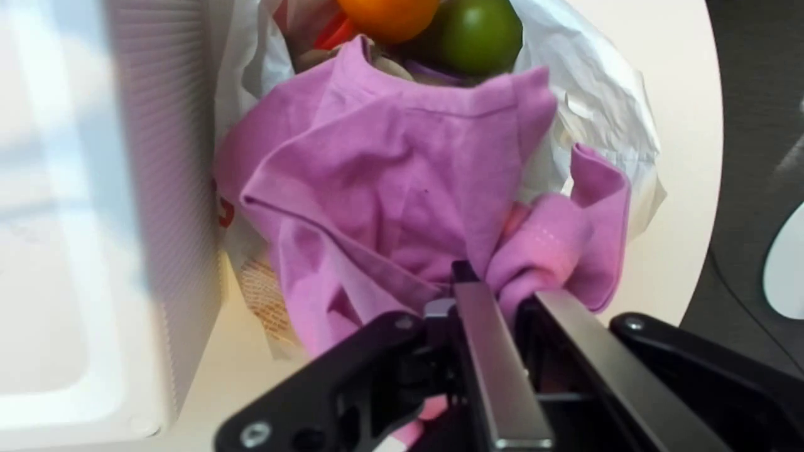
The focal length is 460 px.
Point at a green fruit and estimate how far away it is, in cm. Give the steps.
Location: (481, 34)
Endpoints: (429, 37), (521, 37)
Apparent size = 521 − 429 = 92 px
Physical size ≈ 6.6 cm
Depth = focal length × physical size ÷ apparent size = 460 × 6.6 ÷ 92 = 33.0 cm
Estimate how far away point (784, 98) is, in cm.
132.2
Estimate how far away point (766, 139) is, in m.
1.369
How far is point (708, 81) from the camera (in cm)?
43.4
